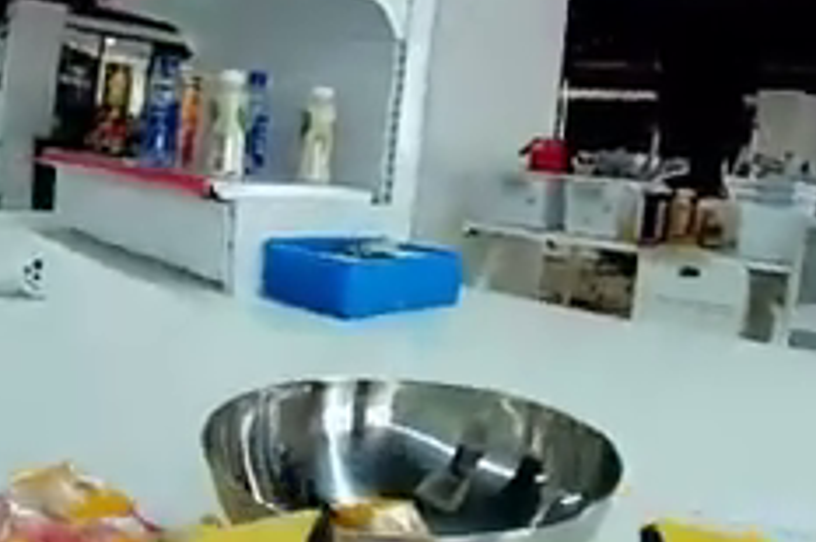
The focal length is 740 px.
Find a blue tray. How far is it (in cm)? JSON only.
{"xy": [334, 274], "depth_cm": 99.2}
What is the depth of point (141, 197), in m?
1.186
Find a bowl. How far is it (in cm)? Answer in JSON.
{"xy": [506, 473], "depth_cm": 36.0}
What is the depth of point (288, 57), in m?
1.406
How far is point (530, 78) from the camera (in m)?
3.647
